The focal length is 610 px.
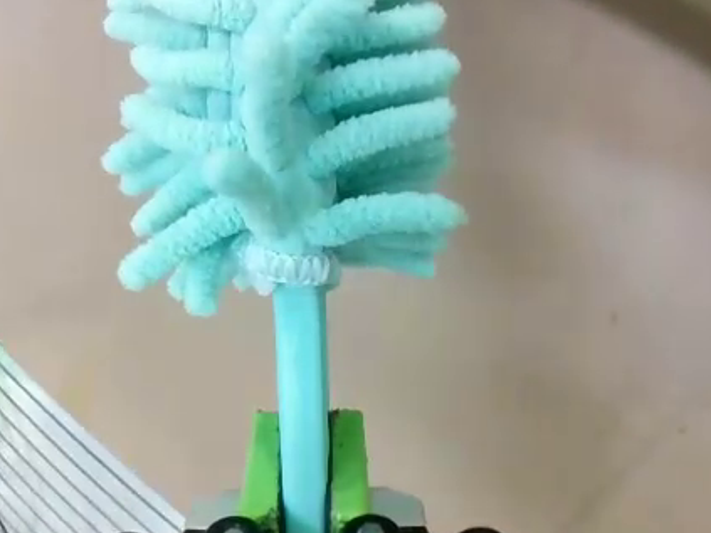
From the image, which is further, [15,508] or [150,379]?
[15,508]

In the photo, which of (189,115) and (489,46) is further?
(489,46)

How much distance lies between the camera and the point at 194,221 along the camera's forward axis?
0.11m

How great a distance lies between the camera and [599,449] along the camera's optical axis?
33.6 cm

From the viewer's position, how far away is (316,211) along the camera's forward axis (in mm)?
105

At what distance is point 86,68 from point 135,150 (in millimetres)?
402

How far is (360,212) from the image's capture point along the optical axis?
0.10 m

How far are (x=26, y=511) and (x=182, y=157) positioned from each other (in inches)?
30.38

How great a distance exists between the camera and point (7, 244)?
1.583ft

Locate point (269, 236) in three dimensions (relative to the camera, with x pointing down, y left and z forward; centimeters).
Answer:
(-0.5, 1.5, 10.4)

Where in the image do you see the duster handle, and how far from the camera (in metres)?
[305,380], 0.113 metres

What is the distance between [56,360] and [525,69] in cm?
42.4

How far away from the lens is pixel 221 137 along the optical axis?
4.04 inches

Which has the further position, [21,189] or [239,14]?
[21,189]

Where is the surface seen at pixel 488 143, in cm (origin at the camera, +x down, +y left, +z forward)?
(-7.3, -8.0, 35.3)

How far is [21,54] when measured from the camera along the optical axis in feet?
1.55

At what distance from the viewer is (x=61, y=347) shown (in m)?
0.47

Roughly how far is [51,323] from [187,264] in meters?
0.42
